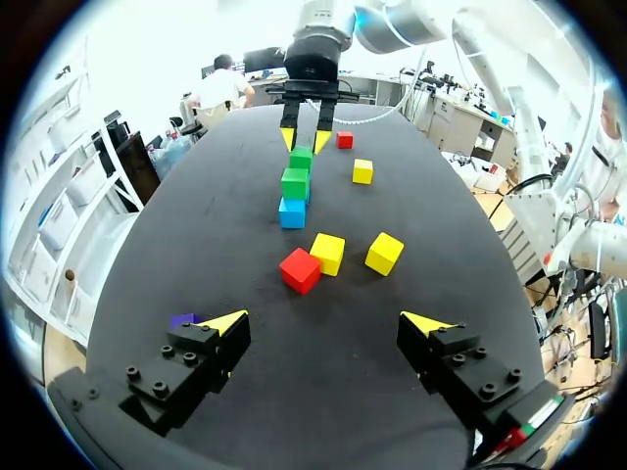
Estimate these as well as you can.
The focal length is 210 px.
Given the location of the yellow cube seen at (327, 249), what camera-frame translation (left/right, up/down, forward/back) would bring the blue cube seen at (290, 208) to it? Answer in metres. No need to be exact. right 0.04, then down 0.05, then back 0.04
Is the measured width of the green cube seen at (295, 181) below 0.061 m? Yes
Is the yellow cube seen at (327, 249) too wide to fit in the gripper, which opens to 0.08 m? No
Picture-wise, does getting the red cube seen at (301, 269) to the green cube seen at (295, 181) require moving it down or up? up
if the fingers only open to 0.07 m, is the blue cube seen at (290, 208) too wide for them? No
